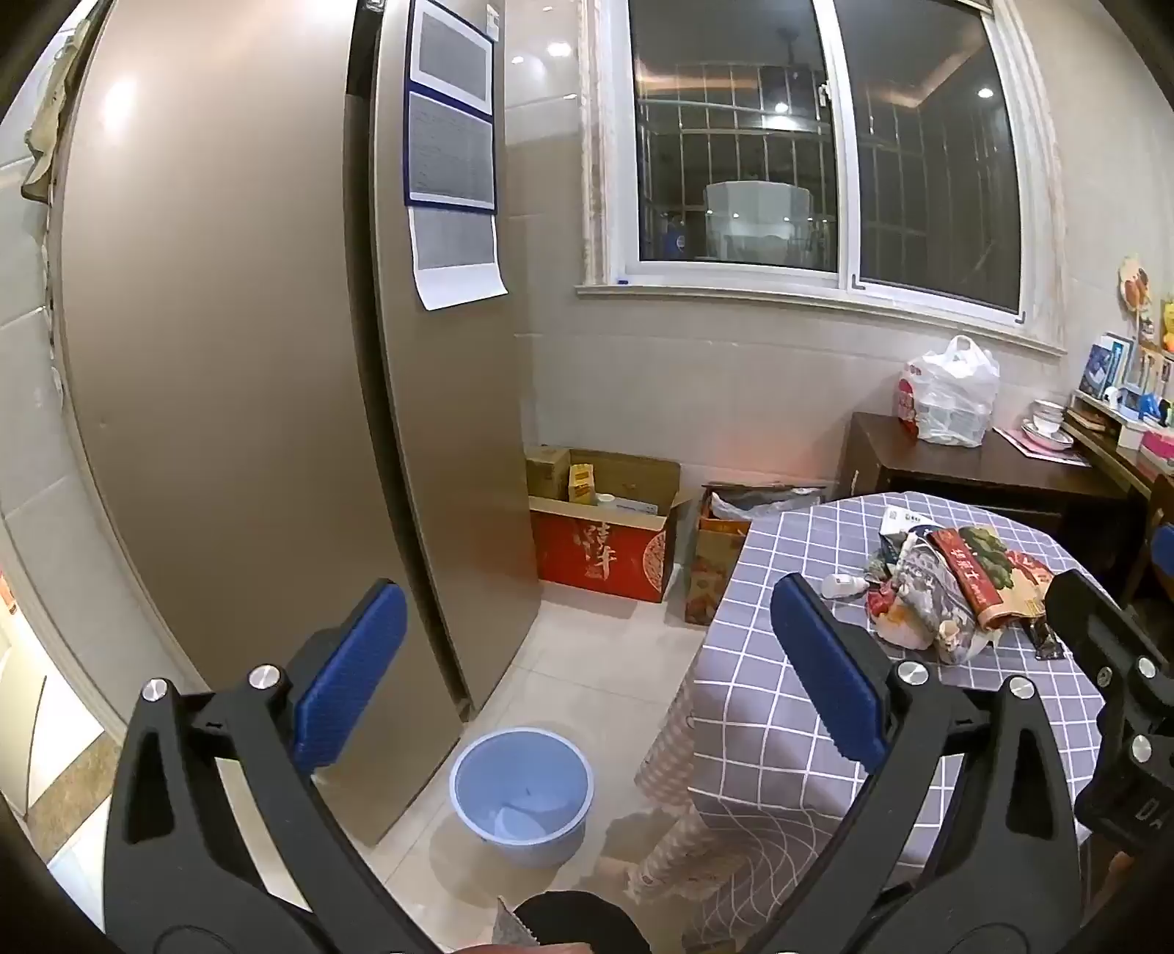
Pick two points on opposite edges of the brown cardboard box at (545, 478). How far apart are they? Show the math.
Physical size ≈ 16.3 cm
Edge pixels: (543, 496), (549, 445)
Size in the image = √((549 - 543)² + (496 - 445)²) = 51 px
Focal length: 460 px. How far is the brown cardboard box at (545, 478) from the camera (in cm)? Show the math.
Depth = focal length × physical size / size in the image = 460 × 16.3 / 51 = 147.0 cm
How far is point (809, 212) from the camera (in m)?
1.185
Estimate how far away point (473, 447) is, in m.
0.926
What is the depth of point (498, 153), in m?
0.847
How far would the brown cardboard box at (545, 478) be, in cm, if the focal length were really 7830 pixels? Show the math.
Depth = focal length × physical size / size in the image = 7830 × 16.3 / 51 = 2502.5 cm
